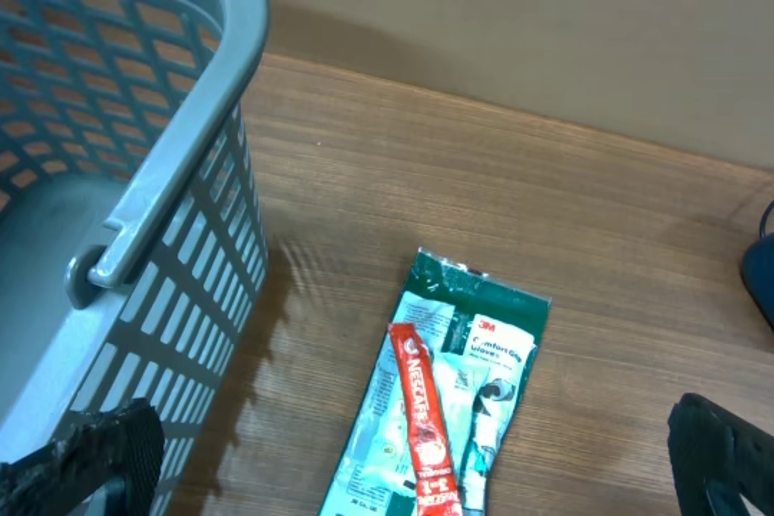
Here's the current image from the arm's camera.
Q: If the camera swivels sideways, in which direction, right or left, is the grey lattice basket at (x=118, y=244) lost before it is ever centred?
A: right
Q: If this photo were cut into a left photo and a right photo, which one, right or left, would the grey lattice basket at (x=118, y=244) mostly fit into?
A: left
